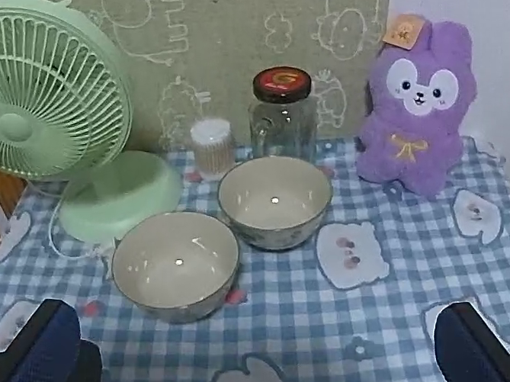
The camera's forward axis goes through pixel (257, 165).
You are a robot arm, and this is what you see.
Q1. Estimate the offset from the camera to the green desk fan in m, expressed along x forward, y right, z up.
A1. (0.368, -0.197, 0.082)

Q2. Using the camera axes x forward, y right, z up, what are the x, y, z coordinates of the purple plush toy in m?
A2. (0.542, 0.202, 0.107)

